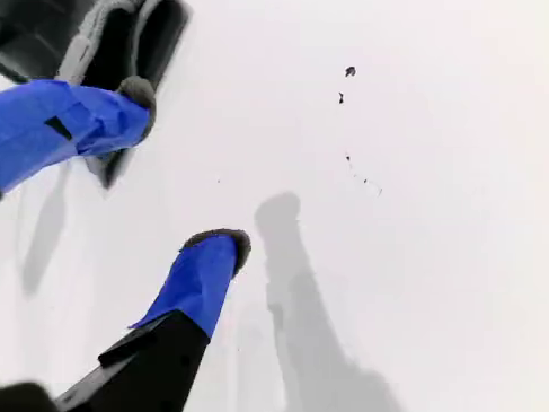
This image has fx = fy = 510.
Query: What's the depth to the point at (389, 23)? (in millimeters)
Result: About 138 mm.
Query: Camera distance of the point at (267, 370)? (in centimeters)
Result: About 16 cm.
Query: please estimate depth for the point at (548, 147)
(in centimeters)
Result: About 10 cm.
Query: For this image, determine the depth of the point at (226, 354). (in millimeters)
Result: About 171 mm.
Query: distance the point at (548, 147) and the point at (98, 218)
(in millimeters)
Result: About 215 mm.
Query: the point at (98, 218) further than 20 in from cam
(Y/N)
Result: N.
